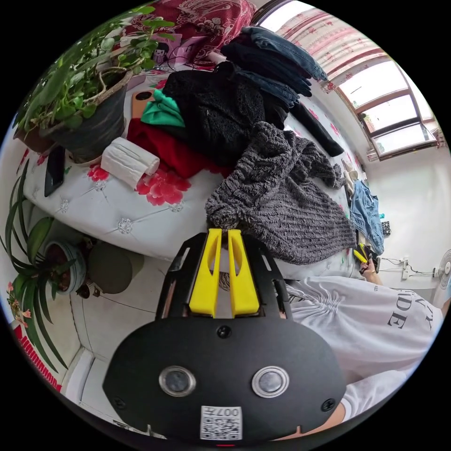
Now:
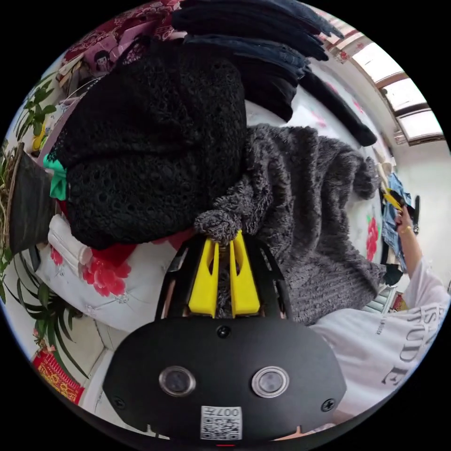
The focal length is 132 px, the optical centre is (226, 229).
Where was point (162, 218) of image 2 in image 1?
[239, 146]
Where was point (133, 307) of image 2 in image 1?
[183, 216]
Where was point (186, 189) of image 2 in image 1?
[247, 141]
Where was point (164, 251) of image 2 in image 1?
[217, 178]
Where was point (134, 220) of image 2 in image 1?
[232, 140]
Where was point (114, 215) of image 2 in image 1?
[225, 133]
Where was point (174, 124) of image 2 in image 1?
[246, 116]
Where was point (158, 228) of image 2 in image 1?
[237, 149]
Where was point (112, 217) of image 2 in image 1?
[225, 133]
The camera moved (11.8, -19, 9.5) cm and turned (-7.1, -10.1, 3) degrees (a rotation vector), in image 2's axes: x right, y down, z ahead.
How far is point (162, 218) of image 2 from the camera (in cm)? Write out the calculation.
Same point in image 1: (239, 146)
Lens distortion: too large to triangulate
Depth: about 11.6 cm
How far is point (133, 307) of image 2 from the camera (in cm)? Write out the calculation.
Same point in image 1: (183, 216)
Lens distortion: too large to triangulate
Depth: about 16.9 cm
